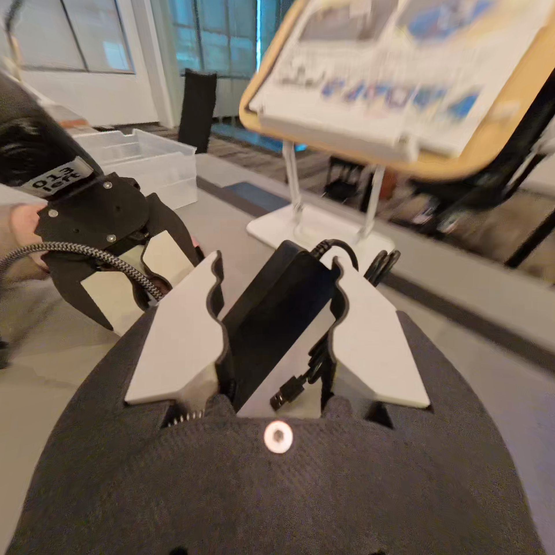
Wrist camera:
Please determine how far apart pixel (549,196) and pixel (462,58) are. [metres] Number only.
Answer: 4.38
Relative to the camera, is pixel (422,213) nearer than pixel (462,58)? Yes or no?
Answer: No.
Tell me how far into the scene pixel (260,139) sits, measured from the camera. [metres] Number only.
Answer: 4.02
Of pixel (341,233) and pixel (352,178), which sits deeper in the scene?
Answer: pixel (352,178)
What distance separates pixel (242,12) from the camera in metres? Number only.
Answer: 4.58
